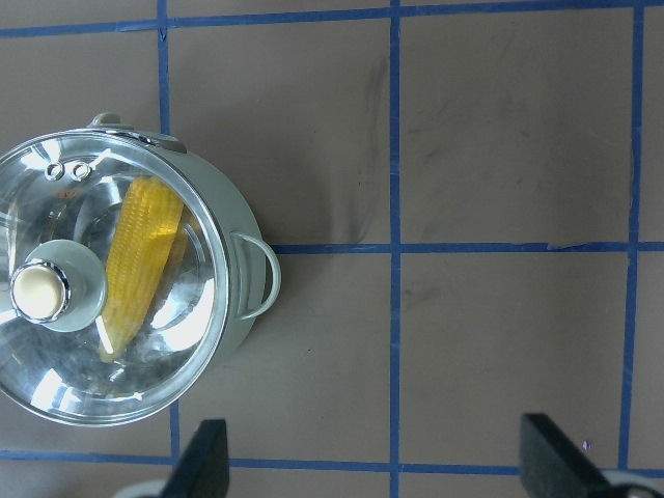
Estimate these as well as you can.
### How far ahead along the tool axis is the lid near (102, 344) from the TCP, in centimetres? Number only.
26.6

### wrist view, fingers at the corn near (146, 228), up or down?
up

### Which way, and how far, should the hand shift sideways to be centered on the corn near (146, 228), in centimetres?
17.8 left

### Find the depth of the corn near (146, 228). Report lengths in centimetres. Number only.
42.2

### Which way should I jog the tool to line it up with the lid, left or right?
left

